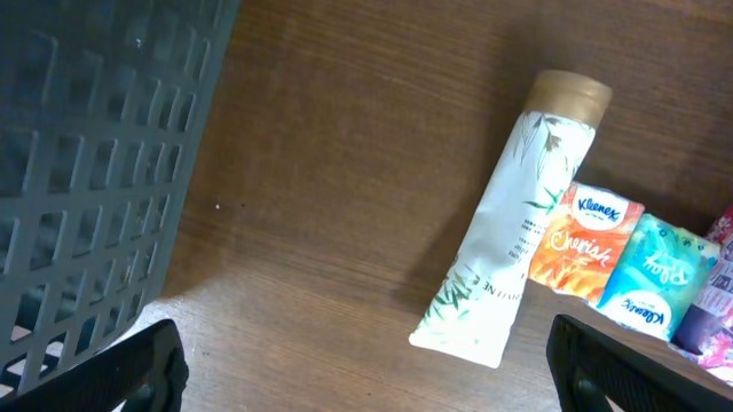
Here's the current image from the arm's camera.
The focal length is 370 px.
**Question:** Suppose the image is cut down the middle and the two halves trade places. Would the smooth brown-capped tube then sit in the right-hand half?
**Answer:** no

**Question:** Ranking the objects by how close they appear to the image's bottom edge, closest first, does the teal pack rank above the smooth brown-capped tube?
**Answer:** yes

